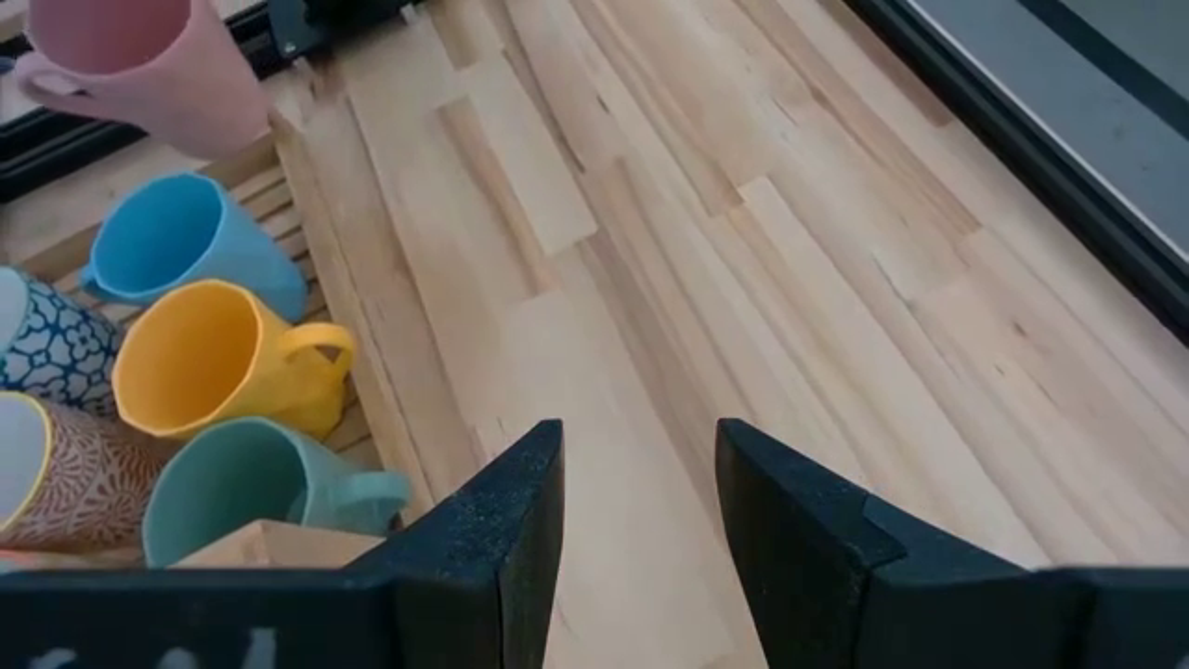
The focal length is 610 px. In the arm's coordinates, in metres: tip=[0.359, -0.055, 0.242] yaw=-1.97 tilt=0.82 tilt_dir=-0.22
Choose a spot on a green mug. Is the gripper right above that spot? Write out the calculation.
Green mug: at (253, 472)
Spot straight below the gripper: (698, 565)
Error right in the image: about -0.226 m
Error up in the image: about 0.042 m
Image right, in the arm's axes = (cos(yaw), sin(yaw)) = (cos(-1.97), sin(-1.97)) = (-0.389, -0.921)
Image up, in the arm's axes = (-sin(yaw), cos(yaw)) = (0.921, -0.389)
Move = error right * image right + error up * image up = -0.226 * (-0.389, -0.921) + 0.042 * (0.921, -0.389) = (0.127, 0.192) m
Goal = tip + move = (0.359, -0.055) + (0.127, 0.192) = (0.486, 0.137) m
Distance to move = sqrt(0.127^2 + 0.192^2) = 0.230 m
Lined up (within 0.02 m)? 0.230 >= 0.02, so no
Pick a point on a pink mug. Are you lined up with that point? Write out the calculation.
Pink mug: at (179, 95)
Spot straight below the gripper: (698, 565)
Error right in the image: about -0.273 m
Error up in the image: about 0.246 m
Image right, in the arm's axes = (cos(yaw), sin(yaw)) = (cos(-1.97), sin(-1.97)) = (-0.389, -0.921)
Image up, in the arm's axes = (-sin(yaw), cos(yaw)) = (0.921, -0.389)
Move = error right * image right + error up * image up = -0.273 * (-0.389, -0.921) + 0.246 * (0.921, -0.389) = (0.333, 0.156) m
Goal = tip + move = (0.359, -0.055) + (0.333, 0.156) = (0.692, 0.101) m
Distance to move = sqrt(0.333^2 + 0.156^2) = 0.368 m
Lined up (within 0.02 m)? 0.368 >= 0.02, so no
